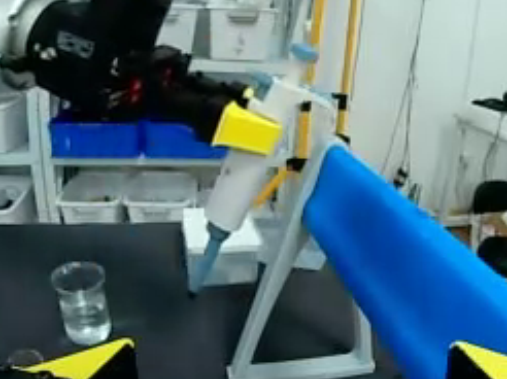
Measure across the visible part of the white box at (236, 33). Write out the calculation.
Actual span ~ 25.3 cm
Edge pixels: (211, 33), (273, 33)
Apparent span = 273 - 211 = 62 px
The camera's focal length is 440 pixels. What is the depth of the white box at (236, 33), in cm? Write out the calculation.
Depth = focal length * actual span / apparent span = 440 * 25.3 / 62 = 179.5 cm
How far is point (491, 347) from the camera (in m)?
0.156
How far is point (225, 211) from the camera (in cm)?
31.4
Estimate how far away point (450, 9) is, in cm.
244.6
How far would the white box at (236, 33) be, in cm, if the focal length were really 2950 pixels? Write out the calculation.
Depth = focal length * actual span / apparent span = 2950 * 25.3 / 62 = 1203.8 cm
